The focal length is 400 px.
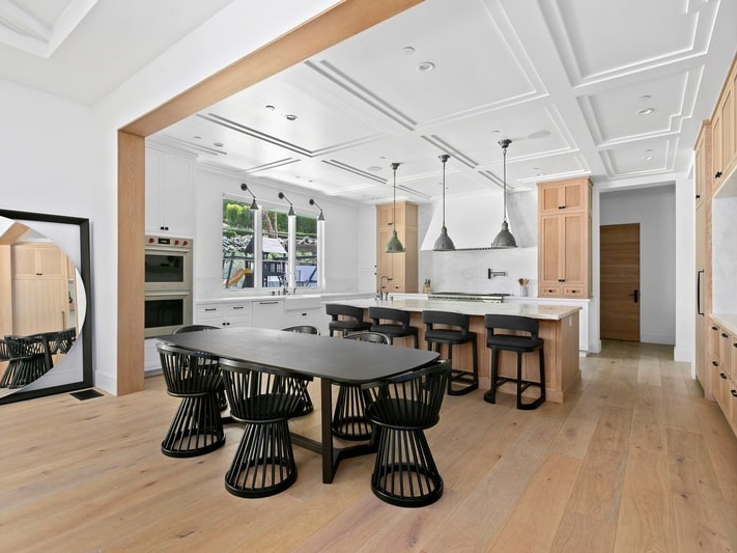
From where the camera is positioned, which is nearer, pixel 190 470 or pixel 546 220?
pixel 190 470

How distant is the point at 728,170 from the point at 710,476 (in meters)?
2.18

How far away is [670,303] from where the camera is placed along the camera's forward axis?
23.1 feet

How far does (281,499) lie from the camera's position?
84.8 inches

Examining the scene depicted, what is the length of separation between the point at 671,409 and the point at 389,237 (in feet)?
18.4

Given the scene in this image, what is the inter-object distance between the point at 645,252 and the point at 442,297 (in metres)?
3.69

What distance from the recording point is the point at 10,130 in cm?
362

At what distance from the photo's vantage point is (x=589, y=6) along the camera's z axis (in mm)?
2387

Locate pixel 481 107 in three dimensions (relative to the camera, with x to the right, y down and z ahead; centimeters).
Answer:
(105, -157, 375)

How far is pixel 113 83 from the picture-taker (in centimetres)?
372

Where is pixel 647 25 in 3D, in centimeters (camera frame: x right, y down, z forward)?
(176, -158, 254)

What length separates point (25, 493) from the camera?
2209mm

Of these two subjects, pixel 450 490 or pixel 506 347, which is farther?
pixel 506 347

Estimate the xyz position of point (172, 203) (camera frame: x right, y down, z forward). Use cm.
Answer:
(-242, -90, 499)

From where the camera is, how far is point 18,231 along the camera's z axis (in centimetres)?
372

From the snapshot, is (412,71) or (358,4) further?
(412,71)

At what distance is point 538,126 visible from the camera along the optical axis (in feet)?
13.8

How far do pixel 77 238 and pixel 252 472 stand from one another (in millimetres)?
3215

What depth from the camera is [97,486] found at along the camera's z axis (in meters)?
2.28

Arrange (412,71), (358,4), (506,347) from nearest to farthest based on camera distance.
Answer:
(358,4), (412,71), (506,347)

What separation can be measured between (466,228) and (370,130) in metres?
3.56

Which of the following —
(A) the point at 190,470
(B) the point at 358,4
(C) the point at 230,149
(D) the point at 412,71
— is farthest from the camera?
(C) the point at 230,149

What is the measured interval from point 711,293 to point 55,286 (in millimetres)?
6245
